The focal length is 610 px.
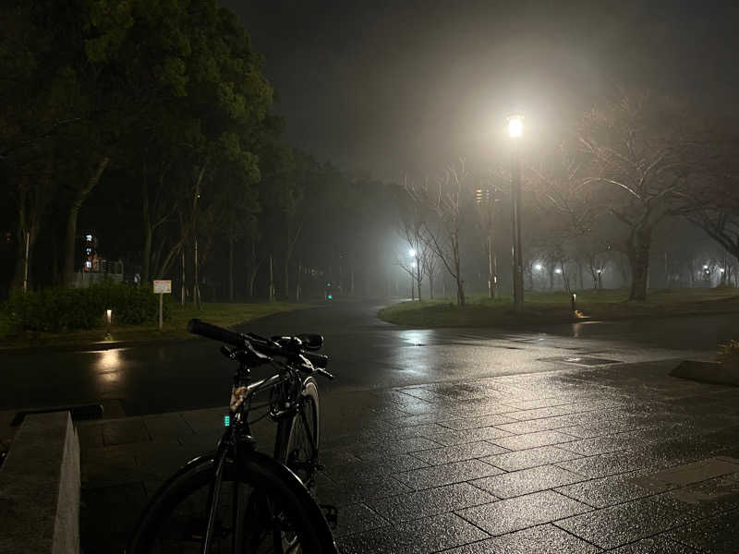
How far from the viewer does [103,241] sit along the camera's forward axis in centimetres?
4403

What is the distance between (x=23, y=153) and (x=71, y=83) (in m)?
3.44

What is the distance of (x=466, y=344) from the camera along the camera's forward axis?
16.9 m

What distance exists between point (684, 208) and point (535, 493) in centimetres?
3747

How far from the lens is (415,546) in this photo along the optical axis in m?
3.79

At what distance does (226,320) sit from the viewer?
29203 mm

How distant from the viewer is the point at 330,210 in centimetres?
6569

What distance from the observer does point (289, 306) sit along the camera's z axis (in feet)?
167

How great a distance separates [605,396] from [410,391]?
2.82m

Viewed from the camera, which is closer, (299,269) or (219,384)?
(219,384)

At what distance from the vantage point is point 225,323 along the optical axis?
27891 mm

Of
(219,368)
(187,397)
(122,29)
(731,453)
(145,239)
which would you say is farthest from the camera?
(145,239)

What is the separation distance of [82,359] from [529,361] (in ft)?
35.8

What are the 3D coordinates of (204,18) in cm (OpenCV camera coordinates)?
(-751, -1176, 2767)

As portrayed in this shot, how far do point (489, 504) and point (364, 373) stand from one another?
7423 millimetres

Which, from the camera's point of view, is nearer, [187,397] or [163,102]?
[187,397]

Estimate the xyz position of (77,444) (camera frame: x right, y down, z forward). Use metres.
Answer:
(-2.54, 1.46, 5.28)

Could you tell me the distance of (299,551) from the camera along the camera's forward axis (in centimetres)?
282

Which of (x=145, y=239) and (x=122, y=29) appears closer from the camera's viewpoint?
(x=122, y=29)

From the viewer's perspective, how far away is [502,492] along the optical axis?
4738 millimetres

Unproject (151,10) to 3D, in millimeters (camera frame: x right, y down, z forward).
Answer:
(-8606, -10498, 23922)

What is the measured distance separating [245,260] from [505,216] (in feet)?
96.1

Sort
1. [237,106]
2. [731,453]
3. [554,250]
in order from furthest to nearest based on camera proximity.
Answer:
1. [554,250]
2. [237,106]
3. [731,453]
